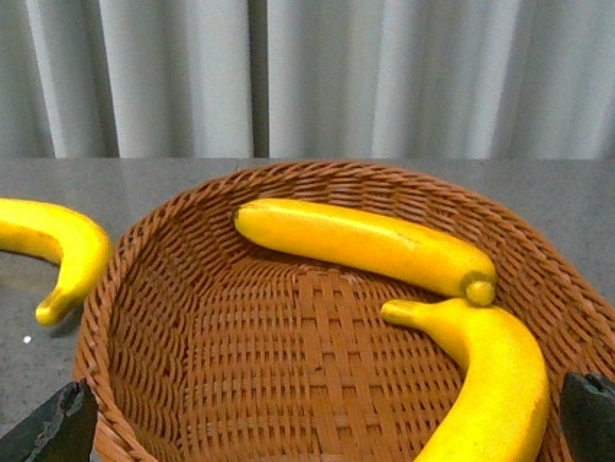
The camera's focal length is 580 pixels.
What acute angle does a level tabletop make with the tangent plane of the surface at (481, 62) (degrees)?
86
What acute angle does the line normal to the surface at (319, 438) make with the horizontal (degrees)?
89
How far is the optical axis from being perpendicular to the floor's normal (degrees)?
27
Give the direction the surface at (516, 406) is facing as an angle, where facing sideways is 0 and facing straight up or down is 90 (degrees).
79
